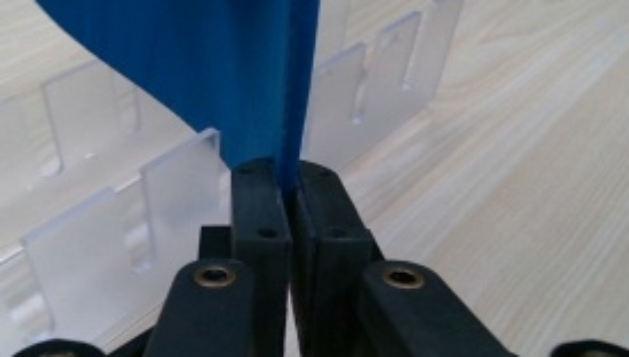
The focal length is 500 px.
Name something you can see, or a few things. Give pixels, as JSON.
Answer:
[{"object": "clear slotted rack", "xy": [46, 227]}]

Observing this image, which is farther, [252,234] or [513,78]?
[513,78]

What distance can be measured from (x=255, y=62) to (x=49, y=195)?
12.8cm

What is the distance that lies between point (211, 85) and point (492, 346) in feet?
0.377

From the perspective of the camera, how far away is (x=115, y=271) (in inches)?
5.95

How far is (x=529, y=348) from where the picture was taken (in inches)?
7.48

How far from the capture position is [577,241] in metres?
0.229

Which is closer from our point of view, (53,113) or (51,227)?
(51,227)

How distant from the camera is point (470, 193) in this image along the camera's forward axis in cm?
24.4

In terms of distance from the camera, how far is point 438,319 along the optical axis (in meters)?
0.068

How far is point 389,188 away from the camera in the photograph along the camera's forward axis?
9.50 inches

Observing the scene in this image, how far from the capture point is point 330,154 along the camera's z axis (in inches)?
9.01

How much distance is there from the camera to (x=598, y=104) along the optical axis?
0.304m

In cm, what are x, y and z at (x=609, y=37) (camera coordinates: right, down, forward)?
(19.3, -9.3, 36.2)

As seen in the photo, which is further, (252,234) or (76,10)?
(76,10)

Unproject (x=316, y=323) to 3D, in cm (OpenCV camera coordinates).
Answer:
(0.0, 2.5, 8.5)

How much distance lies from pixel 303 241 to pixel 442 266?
13.6cm

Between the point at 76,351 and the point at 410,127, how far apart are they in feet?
0.776
